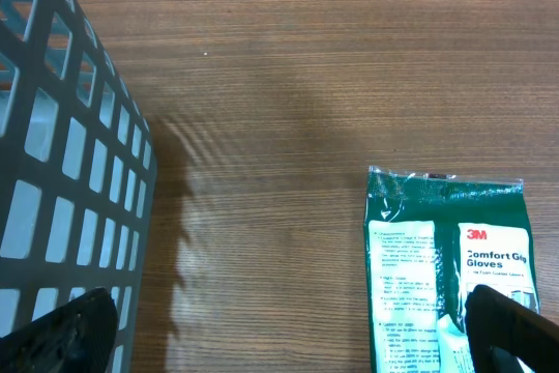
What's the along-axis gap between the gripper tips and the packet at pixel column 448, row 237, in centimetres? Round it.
15 cm more.
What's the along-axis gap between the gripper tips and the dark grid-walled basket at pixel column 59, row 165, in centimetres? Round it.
6 cm more.
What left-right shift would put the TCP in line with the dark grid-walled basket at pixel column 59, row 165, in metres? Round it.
My estimate is 0.10 m to the left.
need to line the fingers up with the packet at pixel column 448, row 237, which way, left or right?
The packet at pixel column 448, row 237? right.
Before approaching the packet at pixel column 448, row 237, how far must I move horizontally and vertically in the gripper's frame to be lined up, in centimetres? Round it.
Move 13 cm to the right and 8 cm down.
